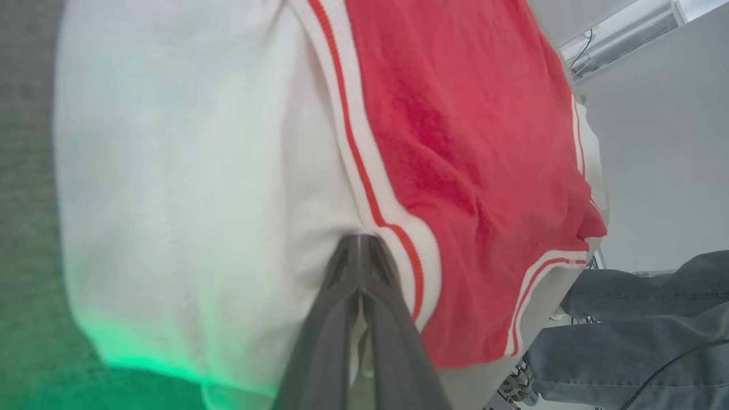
Given the spot at pixel column 670, row 299 and the spot at pixel column 498, row 45, return the one farther from the camera. Return JSON.
Answer:
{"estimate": "spot at pixel column 670, row 299"}
Given the spot at pixel column 660, row 287 and the spot at pixel column 665, row 46, return the one farther from the camera. Return JSON.
Answer:
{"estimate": "spot at pixel column 665, row 46"}
Given the spot at pixel column 466, row 18 and the spot at pixel column 617, row 374, return the one farther from the camera. Return JSON.
Answer:
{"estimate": "spot at pixel column 617, row 374"}
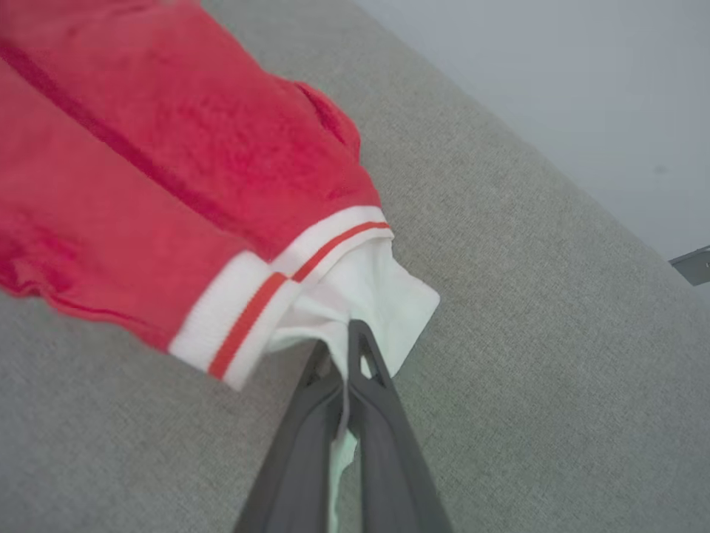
Given the spot at pixel column 310, row 34 and the spot at pixel column 163, row 394, return the one farther from the camera. Return JSON.
Answer:
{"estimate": "spot at pixel column 310, row 34"}
Given the spot at pixel column 668, row 248 and the spot at pixel column 600, row 415, return the one farther from the camera. Return JSON.
Answer:
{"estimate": "spot at pixel column 668, row 248"}
Given the spot at pixel column 480, row 472 and the spot at pixel column 57, row 420, return the one farther from the camera. Return JSON.
Answer:
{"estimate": "spot at pixel column 480, row 472"}
